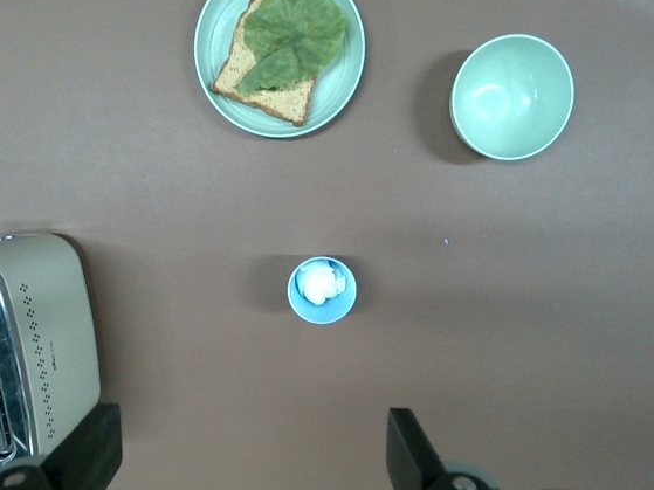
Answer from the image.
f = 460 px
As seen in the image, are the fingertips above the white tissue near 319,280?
no

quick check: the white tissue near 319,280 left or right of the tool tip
right

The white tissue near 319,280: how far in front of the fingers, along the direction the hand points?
39.4 centimeters

